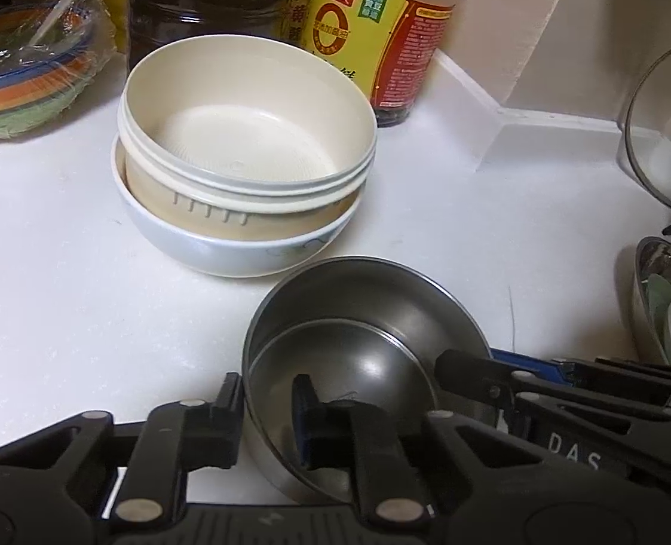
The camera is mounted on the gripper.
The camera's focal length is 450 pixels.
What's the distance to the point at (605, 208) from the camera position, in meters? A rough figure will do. 0.42 meters
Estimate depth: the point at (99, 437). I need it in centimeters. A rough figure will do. 8 centimeters
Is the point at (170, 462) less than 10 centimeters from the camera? Yes
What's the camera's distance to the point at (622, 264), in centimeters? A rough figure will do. 37 centimeters
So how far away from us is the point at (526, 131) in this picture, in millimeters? 353 millimeters
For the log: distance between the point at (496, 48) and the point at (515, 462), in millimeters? 345 millimeters
